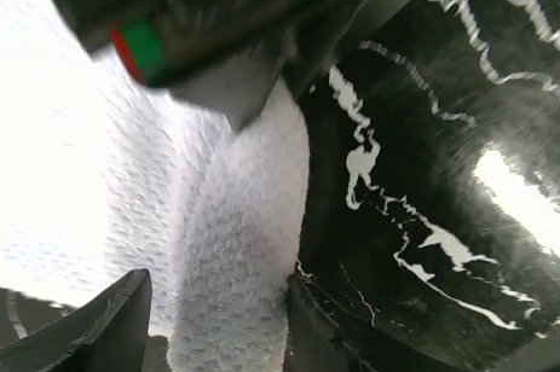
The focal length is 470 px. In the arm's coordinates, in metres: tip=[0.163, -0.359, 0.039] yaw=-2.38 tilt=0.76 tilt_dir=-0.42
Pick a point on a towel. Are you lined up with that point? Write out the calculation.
Towel: at (38, 175)
Going straight down, the gripper lands at: (218, 288)
Offset right in the picture ~ -0.084 m
Offset up in the picture ~ 0.033 m
Picture right, in the arm's axes = (cos(yaw), sin(yaw)) = (cos(-2.38), sin(-2.38)) = (-0.724, -0.690)
Picture up, in the arm's axes = (-sin(yaw), cos(yaw)) = (0.690, -0.724)
Move = offset right * picture right + offset up * picture up = -0.084 * (-0.724, -0.690) + 0.033 * (0.690, -0.724) = (0.084, 0.034) m
Goal = tip + move = (0.163, -0.359) + (0.084, 0.034) = (0.247, -0.325) m
Distance to move = sqrt(0.084**2 + 0.034**2) = 0.091 m
Lined up (within 0.02 m)? 0.091 >= 0.02, so no
